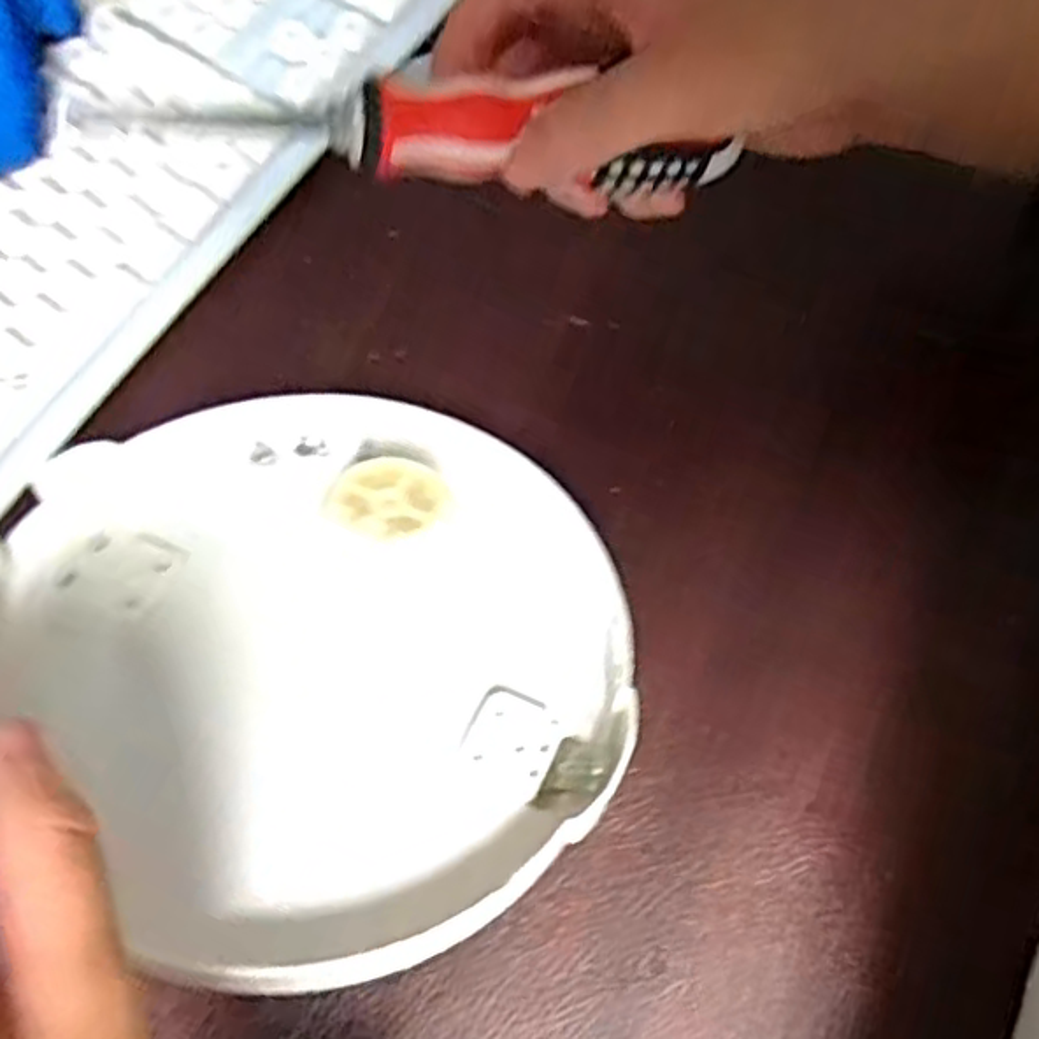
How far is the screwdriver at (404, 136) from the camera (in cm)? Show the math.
Opposite edges: (75, 106), (733, 165)
Real size across the line of sight ~ 18.1 cm
Size in pixels = sqrt((733 - 75)**2 + (165 - 106)**2) = 661 px
Focal length ~ 990 px
Depth = focal length * real size / size in pixels = 990 * 18.1 / 661 = 27.1 cm
